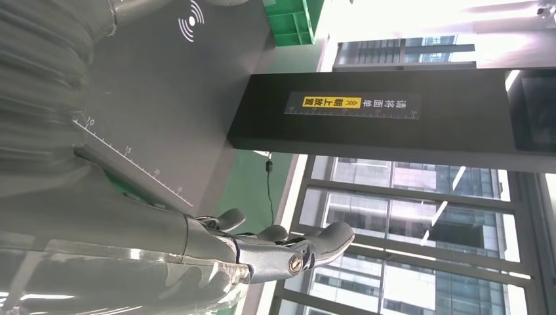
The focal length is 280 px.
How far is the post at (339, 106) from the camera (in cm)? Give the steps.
Physical size ≈ 42.4 cm
Edges: (242, 99), (511, 119)
Apparent size = sqrt((511 - 242)^2 + (119 - 99)^2) = 270 px
Depth = focal length * physical size / apparent size = 280 * 42.4 / 270 = 44.0 cm
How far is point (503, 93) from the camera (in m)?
0.41
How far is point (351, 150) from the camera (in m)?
0.44
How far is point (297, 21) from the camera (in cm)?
65.6
